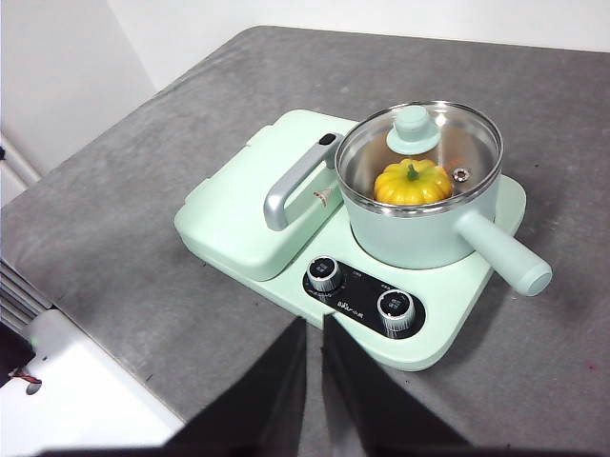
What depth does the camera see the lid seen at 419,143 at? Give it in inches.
Approximately 15.6 in.
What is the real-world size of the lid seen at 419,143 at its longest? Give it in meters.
0.154 m.
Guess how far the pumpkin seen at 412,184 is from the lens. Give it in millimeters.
441 mm or so.
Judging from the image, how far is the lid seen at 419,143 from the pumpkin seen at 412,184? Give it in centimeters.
That's roughly 5.6 cm.
